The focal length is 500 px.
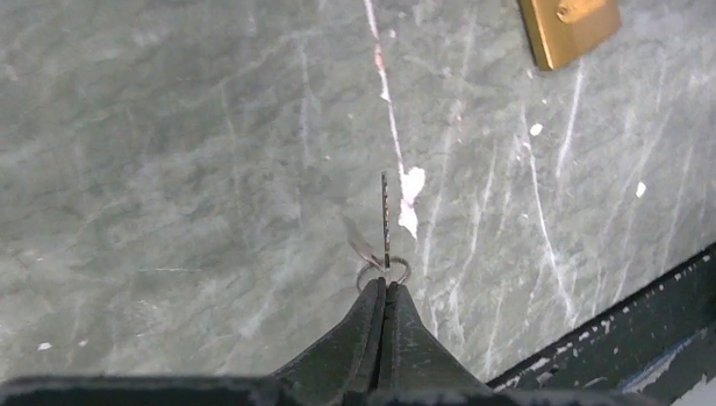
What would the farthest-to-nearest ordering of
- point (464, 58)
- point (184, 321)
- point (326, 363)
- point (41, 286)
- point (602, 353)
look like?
1. point (602, 353)
2. point (464, 58)
3. point (184, 321)
4. point (41, 286)
5. point (326, 363)

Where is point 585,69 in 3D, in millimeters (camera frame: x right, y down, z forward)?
(125, -74, 269)

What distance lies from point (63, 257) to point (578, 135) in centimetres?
25.0

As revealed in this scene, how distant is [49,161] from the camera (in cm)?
17.1

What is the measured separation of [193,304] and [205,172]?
5.1 centimetres

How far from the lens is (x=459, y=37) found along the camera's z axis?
0.755 ft

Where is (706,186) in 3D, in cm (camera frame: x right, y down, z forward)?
(25.6, -1.3, 34.5)

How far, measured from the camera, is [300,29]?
0.199 m

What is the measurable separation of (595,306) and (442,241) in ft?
0.458

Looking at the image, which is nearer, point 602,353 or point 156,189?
point 156,189

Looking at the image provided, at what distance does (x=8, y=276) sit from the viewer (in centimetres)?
17.2

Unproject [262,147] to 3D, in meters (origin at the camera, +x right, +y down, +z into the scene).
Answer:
(-0.036, -0.021, 0.200)

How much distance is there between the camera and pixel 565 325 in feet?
0.984

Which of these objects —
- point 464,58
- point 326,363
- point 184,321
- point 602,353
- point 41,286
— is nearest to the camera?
point 326,363

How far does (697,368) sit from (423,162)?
0.330m

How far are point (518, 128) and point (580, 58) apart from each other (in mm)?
56

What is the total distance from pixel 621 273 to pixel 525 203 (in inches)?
4.29

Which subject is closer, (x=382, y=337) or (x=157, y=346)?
(x=382, y=337)

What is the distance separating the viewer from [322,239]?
21.7cm

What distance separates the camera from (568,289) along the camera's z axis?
0.295m

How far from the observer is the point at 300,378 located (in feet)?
0.255

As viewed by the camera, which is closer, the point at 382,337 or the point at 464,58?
the point at 382,337

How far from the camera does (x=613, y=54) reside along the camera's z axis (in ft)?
0.906
